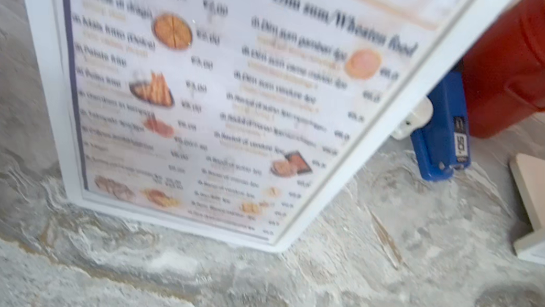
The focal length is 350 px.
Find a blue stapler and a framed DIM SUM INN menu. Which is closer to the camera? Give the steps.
Blue stapler: at (440, 143), depth ≈ 31.9 cm
Framed DIM SUM INN menu: at (255, 7), depth ≈ 12.8 cm
Compare the depths: 12.8 < 31.9
Answer: framed DIM SUM INN menu
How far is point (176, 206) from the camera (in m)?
0.241
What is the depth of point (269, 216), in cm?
24.0
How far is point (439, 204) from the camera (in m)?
0.335
